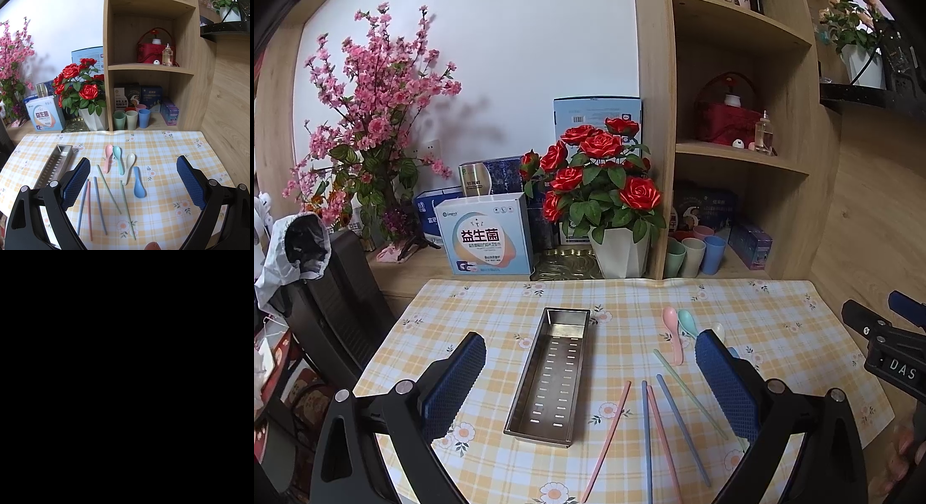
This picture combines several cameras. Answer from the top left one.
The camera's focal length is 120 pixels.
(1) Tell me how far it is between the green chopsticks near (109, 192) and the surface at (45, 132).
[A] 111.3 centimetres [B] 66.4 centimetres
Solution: B
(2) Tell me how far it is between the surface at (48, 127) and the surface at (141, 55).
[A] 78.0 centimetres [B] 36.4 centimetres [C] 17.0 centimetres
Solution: A
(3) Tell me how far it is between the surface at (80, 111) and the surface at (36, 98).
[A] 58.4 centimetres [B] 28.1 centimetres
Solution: A
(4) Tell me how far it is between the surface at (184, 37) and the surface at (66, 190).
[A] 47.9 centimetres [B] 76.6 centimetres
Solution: B
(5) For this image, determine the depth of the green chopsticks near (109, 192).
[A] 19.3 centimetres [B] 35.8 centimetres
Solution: B
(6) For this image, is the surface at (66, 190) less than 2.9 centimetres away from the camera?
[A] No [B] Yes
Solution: A
